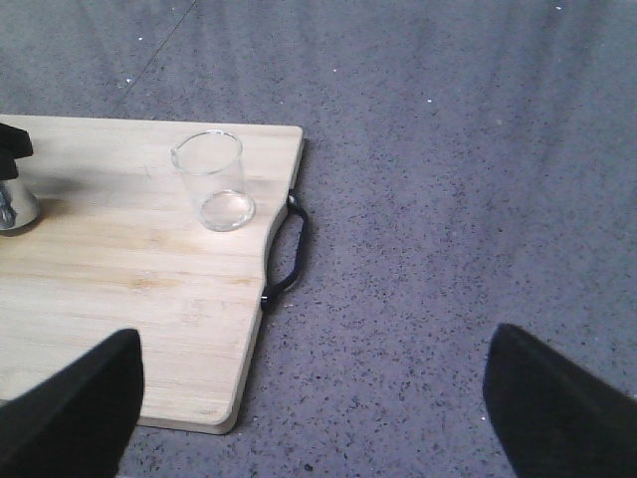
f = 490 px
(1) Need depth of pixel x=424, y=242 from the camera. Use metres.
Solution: Looks like 0.374 metres.
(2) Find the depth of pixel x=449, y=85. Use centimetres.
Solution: Pixel x=449, y=85 sits about 52.2 centimetres away.
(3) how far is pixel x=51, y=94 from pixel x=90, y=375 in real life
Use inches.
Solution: It's about 21.8 inches.
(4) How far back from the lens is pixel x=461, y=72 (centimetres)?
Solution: Around 53.8 centimetres.
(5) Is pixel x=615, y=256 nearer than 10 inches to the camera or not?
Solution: nope
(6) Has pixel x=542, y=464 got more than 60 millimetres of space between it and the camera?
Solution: yep
